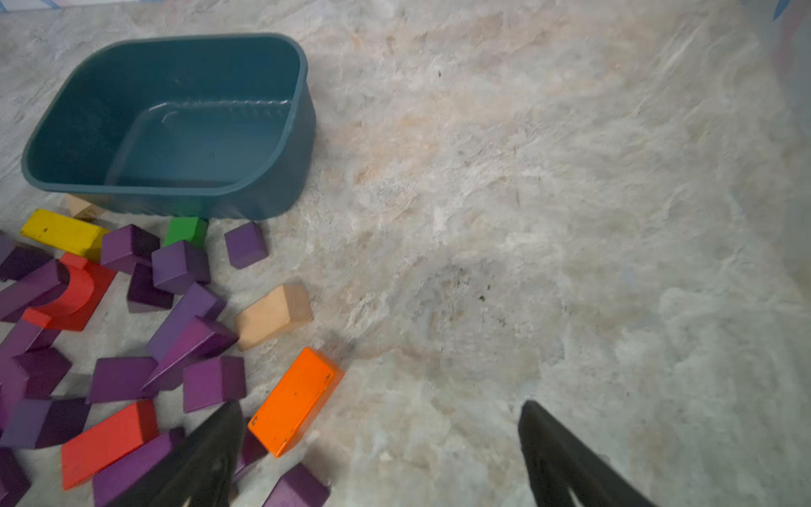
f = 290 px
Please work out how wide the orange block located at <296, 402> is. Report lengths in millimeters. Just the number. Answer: 35
